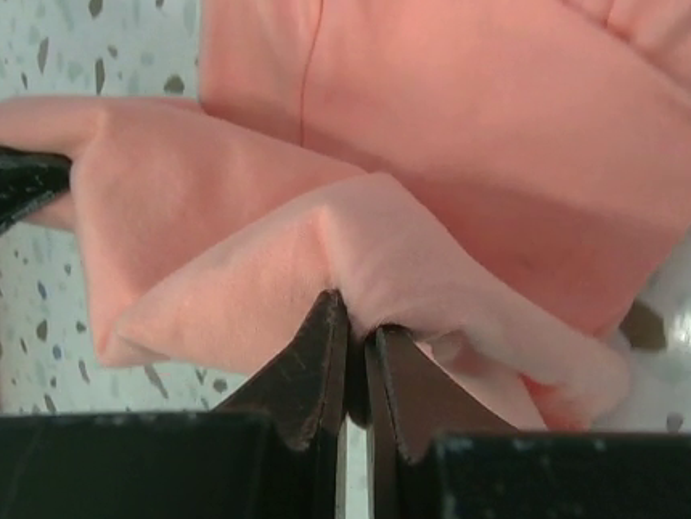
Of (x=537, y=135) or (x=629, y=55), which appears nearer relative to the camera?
(x=629, y=55)

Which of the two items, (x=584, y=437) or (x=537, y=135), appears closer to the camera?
(x=584, y=437)

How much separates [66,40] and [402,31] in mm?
275

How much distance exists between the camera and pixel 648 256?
20.1 centimetres

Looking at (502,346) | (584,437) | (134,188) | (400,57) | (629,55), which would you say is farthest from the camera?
(400,57)

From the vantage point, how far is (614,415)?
228 mm

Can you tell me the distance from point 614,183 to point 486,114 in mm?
52

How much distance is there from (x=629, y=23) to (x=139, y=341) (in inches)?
6.88

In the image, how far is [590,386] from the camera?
0.189 metres

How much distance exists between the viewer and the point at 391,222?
0.478 feet

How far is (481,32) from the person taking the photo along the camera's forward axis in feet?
0.729

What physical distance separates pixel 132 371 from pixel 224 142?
0.897 feet

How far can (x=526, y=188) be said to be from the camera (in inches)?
8.73

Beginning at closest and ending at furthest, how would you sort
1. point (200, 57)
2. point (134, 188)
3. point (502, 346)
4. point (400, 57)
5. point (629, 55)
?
1. point (502, 346)
2. point (629, 55)
3. point (134, 188)
4. point (400, 57)
5. point (200, 57)

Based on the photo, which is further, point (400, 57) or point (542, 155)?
point (400, 57)

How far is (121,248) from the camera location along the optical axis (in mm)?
207

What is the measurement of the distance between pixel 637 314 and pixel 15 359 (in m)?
0.538

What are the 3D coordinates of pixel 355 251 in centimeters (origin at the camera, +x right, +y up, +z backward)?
(0.2, 0.2, -13.8)

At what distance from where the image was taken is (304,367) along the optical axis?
0.097 meters

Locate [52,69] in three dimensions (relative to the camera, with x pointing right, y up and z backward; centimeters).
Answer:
(-20.3, 13.2, -43.5)

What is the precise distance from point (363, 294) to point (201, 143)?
11.5 centimetres

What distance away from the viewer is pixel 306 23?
269mm

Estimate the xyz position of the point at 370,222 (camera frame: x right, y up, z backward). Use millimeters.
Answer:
(6, 9, -145)
